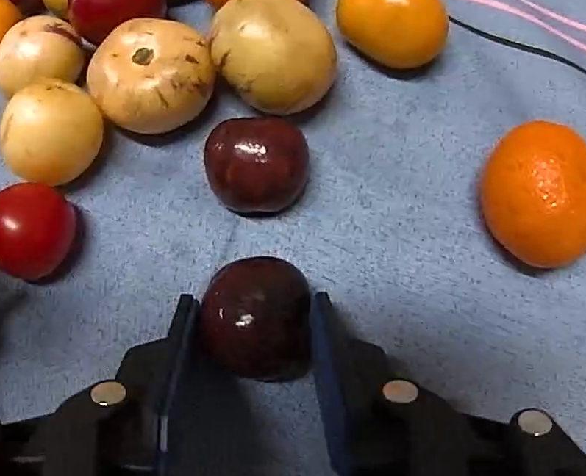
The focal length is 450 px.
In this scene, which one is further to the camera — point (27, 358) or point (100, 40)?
point (100, 40)

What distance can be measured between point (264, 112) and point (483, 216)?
0.08 m

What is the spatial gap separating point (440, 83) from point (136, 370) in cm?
14.4

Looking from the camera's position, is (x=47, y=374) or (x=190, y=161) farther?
(x=190, y=161)

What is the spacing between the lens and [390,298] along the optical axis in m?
0.13

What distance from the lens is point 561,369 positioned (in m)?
0.12

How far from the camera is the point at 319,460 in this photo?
0.12 metres

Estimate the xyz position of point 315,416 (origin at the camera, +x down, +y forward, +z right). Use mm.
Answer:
(50, 120, 7)

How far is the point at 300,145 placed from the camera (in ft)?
0.43

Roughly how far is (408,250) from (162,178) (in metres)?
0.08

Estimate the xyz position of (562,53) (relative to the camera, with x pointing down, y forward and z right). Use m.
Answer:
(-0.078, 0.164, 0.123)

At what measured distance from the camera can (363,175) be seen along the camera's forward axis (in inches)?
5.80

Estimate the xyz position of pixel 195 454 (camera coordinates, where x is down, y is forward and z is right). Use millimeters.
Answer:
(61, 115, -26)

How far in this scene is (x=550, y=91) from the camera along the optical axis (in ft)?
0.52

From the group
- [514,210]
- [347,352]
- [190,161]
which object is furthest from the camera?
[190,161]

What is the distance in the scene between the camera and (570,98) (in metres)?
0.16

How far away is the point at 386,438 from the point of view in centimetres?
7.5

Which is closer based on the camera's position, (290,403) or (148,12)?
(290,403)

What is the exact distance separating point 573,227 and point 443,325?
0.158 ft

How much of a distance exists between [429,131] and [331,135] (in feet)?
0.12

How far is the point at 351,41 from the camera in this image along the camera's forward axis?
0.16m

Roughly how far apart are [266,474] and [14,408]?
0.08m

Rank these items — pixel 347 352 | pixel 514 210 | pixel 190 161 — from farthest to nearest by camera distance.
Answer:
pixel 190 161, pixel 514 210, pixel 347 352
